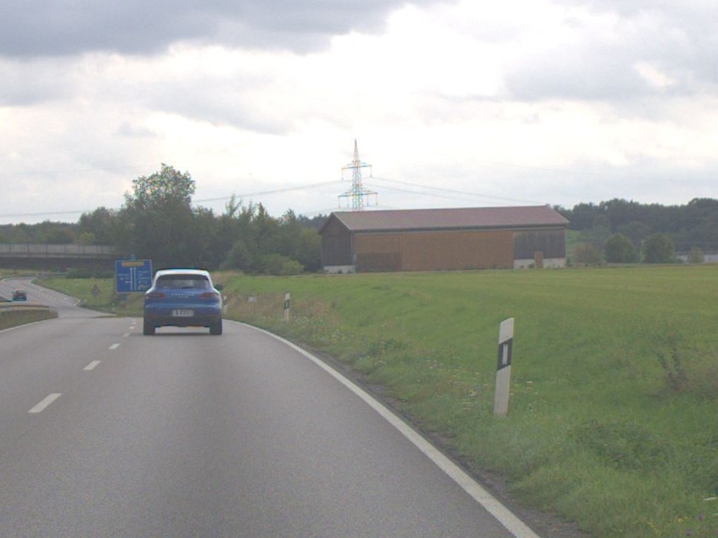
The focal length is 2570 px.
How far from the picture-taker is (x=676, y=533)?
13.8 m

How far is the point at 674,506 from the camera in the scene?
14.8 m

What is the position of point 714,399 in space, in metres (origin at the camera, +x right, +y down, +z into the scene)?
(3.70, 1.36, 26.86)

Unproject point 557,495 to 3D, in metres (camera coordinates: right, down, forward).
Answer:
(1.29, 1.47, 16.80)

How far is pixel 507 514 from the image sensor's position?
15530 mm

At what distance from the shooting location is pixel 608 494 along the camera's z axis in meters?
15.6

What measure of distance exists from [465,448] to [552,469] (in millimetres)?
3179

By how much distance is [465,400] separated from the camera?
87.1ft

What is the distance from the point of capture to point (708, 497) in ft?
50.3

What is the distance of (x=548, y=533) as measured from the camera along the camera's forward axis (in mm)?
14520

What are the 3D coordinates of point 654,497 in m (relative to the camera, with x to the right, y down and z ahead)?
(1.75, 1.34, 15.25)

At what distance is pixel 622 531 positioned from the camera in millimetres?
14405

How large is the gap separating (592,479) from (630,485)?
24.9 inches

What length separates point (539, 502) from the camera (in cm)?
1654

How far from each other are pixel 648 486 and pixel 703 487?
0.36 meters

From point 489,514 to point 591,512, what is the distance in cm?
66
